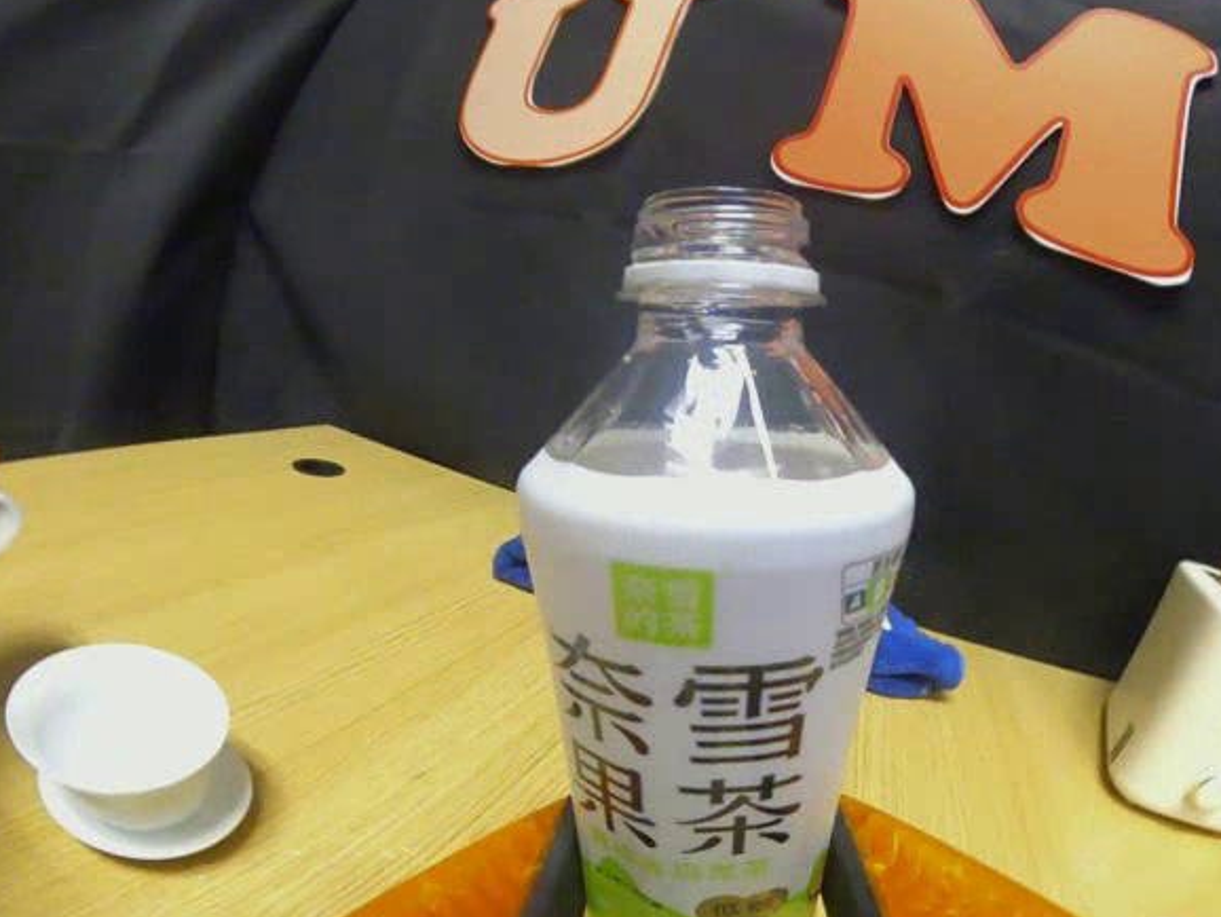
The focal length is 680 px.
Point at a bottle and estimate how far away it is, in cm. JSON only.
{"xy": [712, 487], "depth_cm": 7.9}
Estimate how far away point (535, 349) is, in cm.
64.5
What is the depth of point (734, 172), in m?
0.535
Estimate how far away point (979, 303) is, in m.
0.476
